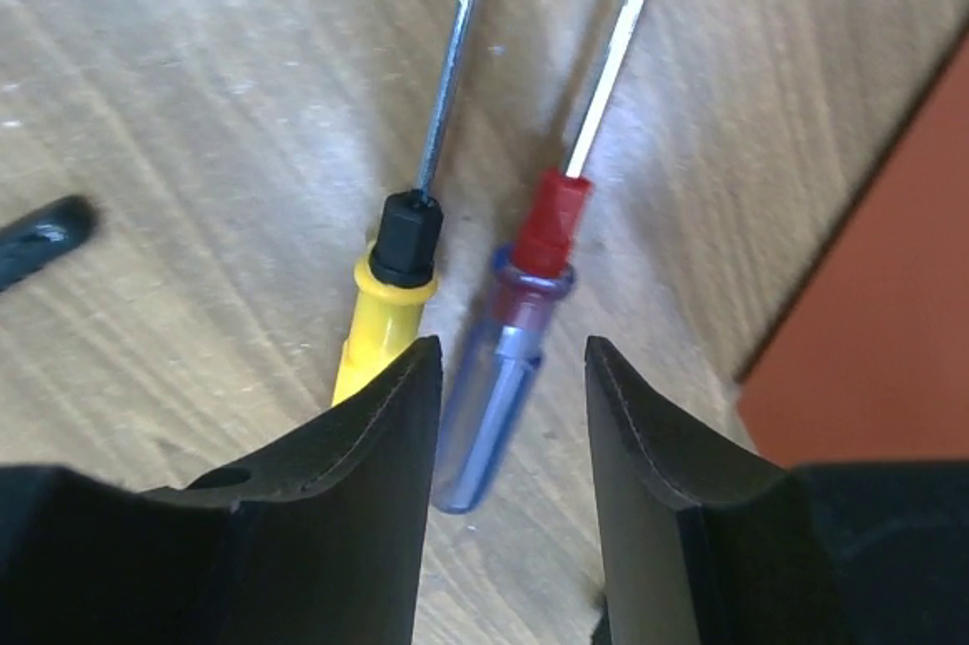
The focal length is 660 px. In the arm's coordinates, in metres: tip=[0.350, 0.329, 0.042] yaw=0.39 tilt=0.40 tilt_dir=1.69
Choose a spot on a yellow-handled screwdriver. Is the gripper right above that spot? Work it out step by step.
Yellow-handled screwdriver: at (388, 313)
Spot straight below the gripper: (510, 336)
Gap right in the image ~ -0.028 m
Gap up in the image ~ 0.008 m
Image right, in the arm's axes = (cos(yaw), sin(yaw)) = (cos(0.39), sin(0.39)) = (0.925, 0.380)
Image up, in the arm's axes = (-sin(yaw), cos(yaw)) = (-0.380, 0.925)
Move = gap right * image right + gap up * image up = -0.028 * (0.925, 0.380) + 0.008 * (-0.380, 0.925) = (-0.029, -0.003) m
Goal = tip + move = (0.350, 0.329) + (-0.029, -0.003) = (0.321, 0.326) m
Length of the move = sqrt((-0.029)**2 + (-0.003)**2) = 0.029 m
Lined up (within 0.02 m)? 0.029 >= 0.02, so no
